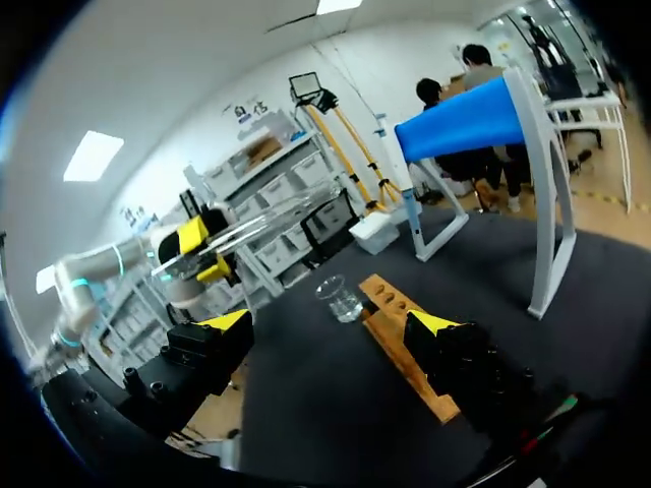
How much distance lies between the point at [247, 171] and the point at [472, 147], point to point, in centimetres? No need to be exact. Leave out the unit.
183
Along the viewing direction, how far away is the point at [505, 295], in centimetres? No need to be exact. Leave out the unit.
23
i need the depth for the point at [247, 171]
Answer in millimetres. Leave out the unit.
1730
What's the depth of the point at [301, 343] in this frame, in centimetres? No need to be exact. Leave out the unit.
43
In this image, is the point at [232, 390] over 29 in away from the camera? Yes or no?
Yes
